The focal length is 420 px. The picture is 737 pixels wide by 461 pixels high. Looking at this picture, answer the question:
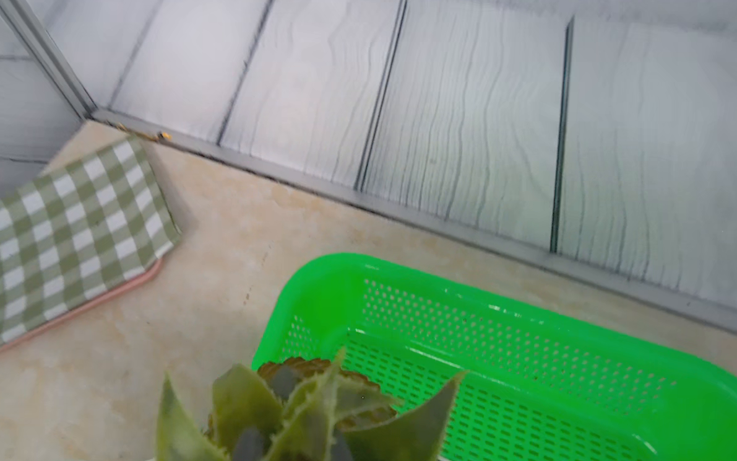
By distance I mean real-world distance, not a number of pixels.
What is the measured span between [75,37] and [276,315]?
1.576 ft

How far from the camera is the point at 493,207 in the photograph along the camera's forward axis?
0.493 meters

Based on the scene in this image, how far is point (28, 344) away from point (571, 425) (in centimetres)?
56.8

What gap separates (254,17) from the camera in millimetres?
414

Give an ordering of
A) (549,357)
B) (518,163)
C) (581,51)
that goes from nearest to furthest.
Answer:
1. (581,51)
2. (549,357)
3. (518,163)

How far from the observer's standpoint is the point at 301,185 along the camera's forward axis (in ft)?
1.787

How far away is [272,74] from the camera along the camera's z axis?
457 millimetres

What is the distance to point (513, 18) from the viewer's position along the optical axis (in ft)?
1.162

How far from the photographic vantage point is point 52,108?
22.72 inches

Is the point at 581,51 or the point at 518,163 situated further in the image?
the point at 518,163

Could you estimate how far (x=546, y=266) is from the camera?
0.498 meters

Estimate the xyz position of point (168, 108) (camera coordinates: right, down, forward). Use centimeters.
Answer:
(-29.8, -16.7, 56.6)

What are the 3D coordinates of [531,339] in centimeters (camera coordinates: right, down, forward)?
(13.0, 8.2, 38.3)

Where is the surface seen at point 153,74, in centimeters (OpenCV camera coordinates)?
(-29.6, -20.0, 51.9)

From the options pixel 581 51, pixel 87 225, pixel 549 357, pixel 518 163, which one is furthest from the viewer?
pixel 87 225

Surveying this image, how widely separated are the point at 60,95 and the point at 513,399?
732 mm

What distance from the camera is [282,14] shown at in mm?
403

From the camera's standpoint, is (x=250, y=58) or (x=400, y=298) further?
(x=250, y=58)

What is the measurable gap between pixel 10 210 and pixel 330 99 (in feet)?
1.520

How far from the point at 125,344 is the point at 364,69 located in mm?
383

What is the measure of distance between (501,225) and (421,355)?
0.173 metres

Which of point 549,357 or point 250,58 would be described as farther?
point 250,58

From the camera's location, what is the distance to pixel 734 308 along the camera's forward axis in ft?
1.561
